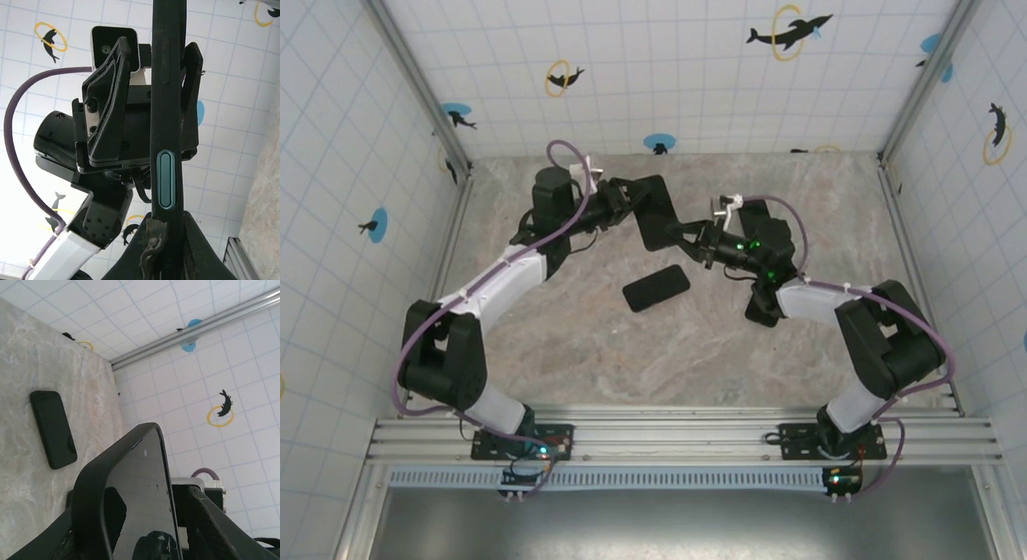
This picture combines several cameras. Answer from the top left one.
est. length of the pale teal side button at pixel (x=166, y=178) ... 1.9 cm.
depth of the pale teal side button at pixel (x=166, y=178) ... 7.3 cm.
